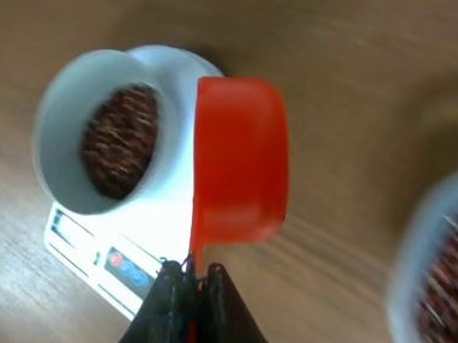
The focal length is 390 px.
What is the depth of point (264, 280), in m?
0.292
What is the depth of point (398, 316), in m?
0.186
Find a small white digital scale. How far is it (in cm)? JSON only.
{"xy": [112, 244], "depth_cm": 33.8}
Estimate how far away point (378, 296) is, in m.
0.256
